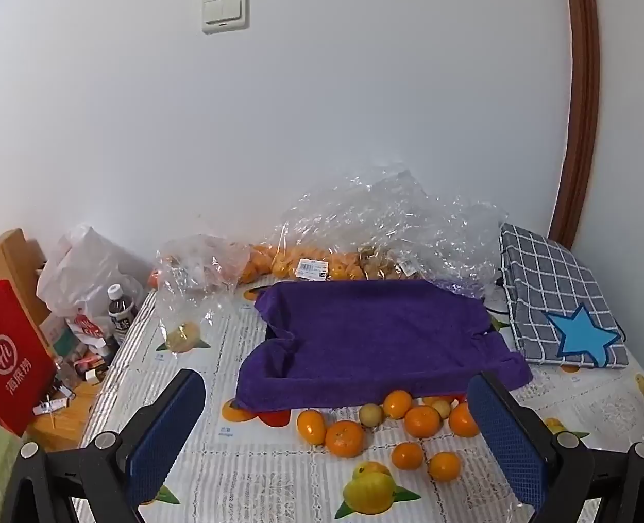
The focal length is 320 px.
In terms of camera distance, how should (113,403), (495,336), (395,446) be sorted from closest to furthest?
(395,446) < (113,403) < (495,336)

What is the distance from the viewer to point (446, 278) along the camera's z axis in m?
0.517

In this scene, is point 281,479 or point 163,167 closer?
point 281,479

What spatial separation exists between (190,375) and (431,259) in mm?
508

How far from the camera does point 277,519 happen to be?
0.225m

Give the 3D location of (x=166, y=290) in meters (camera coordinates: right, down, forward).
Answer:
(-0.251, 0.044, 0.466)

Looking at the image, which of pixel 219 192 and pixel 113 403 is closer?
pixel 113 403

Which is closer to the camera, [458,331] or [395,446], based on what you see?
[395,446]

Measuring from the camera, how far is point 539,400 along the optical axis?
0.324 meters

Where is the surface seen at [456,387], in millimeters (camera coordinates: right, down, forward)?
(170, 159, 353)

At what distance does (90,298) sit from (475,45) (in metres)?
0.934

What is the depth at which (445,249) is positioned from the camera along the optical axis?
1.780ft

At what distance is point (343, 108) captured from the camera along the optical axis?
55.7cm

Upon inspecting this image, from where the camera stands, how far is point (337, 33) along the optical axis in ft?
1.584

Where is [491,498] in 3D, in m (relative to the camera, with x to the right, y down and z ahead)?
(0.173, 0.242, 0.223)

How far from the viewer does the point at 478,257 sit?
20.26 inches

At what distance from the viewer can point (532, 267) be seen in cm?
51.7

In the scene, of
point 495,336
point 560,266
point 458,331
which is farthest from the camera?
point 560,266

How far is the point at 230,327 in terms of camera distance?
1.567 ft

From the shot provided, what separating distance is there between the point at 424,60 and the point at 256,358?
0.604 metres

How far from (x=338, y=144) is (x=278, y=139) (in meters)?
0.116

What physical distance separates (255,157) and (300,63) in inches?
8.12

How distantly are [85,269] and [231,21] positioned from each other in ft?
1.794
